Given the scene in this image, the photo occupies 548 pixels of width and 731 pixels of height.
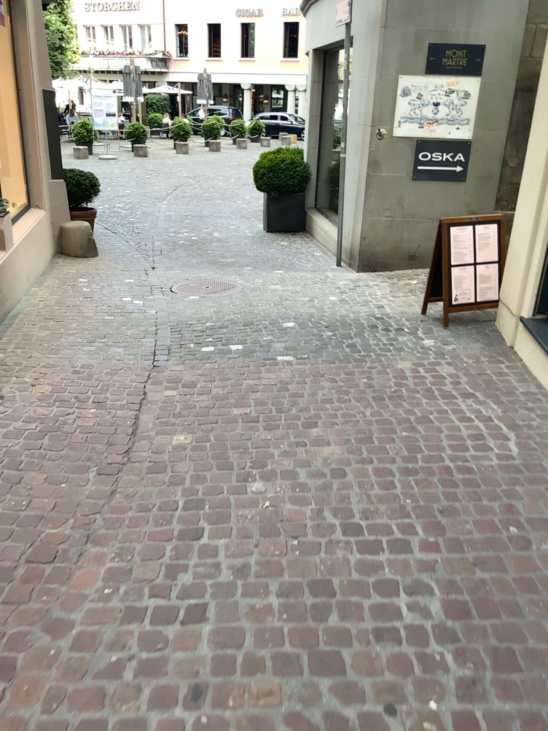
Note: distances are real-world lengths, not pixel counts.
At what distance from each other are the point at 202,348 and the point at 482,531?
2.60 meters

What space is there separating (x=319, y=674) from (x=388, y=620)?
1.03ft

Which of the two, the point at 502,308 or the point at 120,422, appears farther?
the point at 502,308

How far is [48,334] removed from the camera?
183 inches

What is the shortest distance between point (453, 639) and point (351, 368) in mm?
2333

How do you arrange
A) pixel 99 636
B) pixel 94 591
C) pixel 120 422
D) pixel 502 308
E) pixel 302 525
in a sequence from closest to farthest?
pixel 99 636
pixel 94 591
pixel 302 525
pixel 120 422
pixel 502 308

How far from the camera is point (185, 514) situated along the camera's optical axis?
98.9 inches

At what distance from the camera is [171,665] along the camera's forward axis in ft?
5.83

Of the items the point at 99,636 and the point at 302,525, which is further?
the point at 302,525

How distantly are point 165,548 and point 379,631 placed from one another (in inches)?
33.4

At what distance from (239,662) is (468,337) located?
3.46m

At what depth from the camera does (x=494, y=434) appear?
3137 mm

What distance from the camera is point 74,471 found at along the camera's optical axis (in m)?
2.81

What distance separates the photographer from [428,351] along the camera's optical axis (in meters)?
4.36

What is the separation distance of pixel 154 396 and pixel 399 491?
5.43 feet

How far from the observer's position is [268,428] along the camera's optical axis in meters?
3.25

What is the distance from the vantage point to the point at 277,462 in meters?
2.90

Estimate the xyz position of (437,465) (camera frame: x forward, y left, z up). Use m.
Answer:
(2.84, -0.77, -0.51)

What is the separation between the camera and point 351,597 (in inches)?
80.4

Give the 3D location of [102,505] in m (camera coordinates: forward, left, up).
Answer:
(2.56, 0.72, -0.62)

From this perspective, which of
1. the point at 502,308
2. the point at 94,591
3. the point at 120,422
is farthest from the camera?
the point at 502,308

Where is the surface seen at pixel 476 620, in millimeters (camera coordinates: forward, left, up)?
(1939, -651, -837)

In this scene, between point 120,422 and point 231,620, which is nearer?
point 231,620
